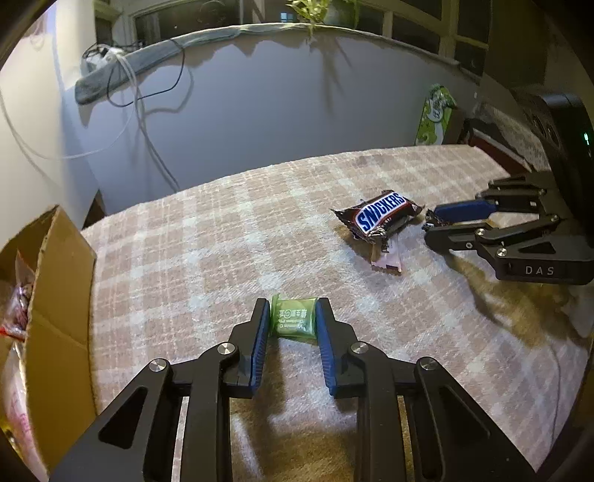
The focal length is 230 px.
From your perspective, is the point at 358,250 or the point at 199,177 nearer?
the point at 358,250

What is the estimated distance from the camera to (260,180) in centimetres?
21.4

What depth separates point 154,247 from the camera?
0.16m

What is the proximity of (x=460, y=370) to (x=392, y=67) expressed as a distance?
0.81 meters

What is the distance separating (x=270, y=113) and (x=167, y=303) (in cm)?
57.0

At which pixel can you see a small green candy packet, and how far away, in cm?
[294,321], 12.1 cm

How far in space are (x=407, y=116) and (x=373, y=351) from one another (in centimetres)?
89.7

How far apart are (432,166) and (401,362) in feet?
0.87

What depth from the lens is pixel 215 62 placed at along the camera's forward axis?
384 millimetres

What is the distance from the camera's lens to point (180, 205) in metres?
0.19

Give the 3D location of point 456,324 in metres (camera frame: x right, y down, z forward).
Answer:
(0.111, 0.054, 0.120)

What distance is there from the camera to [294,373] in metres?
0.11

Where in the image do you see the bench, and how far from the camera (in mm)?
(208,237), 168 mm

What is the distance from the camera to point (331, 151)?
700mm

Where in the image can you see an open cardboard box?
[56, 281]

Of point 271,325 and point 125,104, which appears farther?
point 125,104

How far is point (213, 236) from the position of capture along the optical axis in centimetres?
16.9

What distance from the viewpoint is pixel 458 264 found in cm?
15.1

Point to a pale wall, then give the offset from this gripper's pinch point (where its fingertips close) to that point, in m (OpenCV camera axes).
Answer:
(260, 122), offset (-0.087, -0.370, 0.418)

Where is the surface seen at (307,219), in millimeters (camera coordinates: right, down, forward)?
(11, -21, 180)

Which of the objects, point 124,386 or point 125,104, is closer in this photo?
point 124,386
